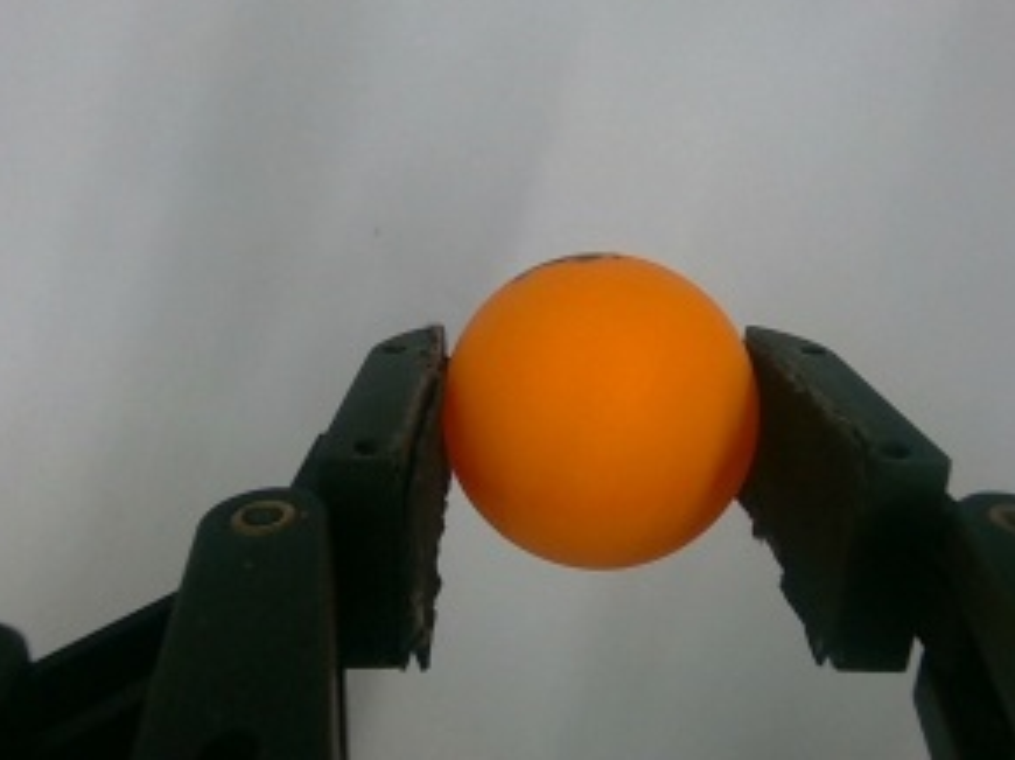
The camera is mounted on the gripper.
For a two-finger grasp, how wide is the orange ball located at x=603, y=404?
3.5 cm

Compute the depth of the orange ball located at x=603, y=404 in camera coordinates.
7.6 cm

